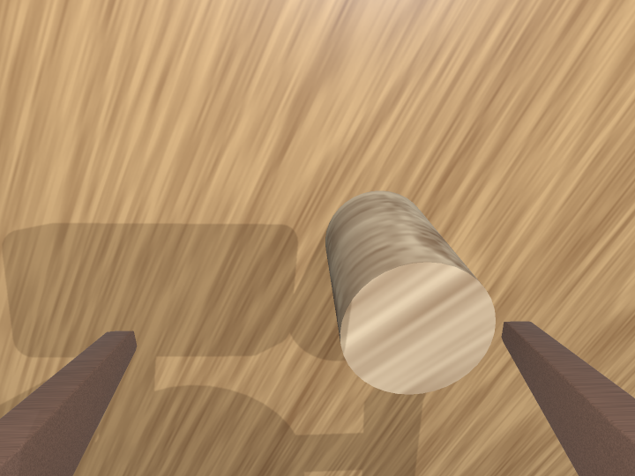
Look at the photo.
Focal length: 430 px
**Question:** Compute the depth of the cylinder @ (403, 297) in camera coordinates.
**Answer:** 9 centimetres

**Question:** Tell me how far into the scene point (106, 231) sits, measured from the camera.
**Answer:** 14 centimetres

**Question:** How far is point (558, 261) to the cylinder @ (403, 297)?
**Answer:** 9 centimetres

